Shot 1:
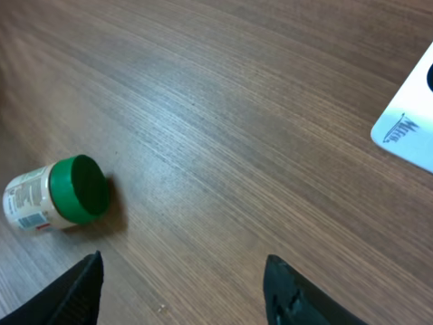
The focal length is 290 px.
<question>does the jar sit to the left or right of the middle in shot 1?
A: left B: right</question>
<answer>A: left</answer>
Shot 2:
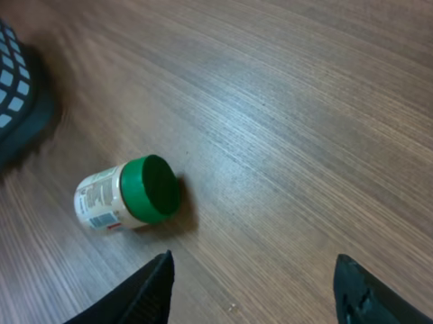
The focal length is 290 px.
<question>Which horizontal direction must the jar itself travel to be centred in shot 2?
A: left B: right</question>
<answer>B: right</answer>
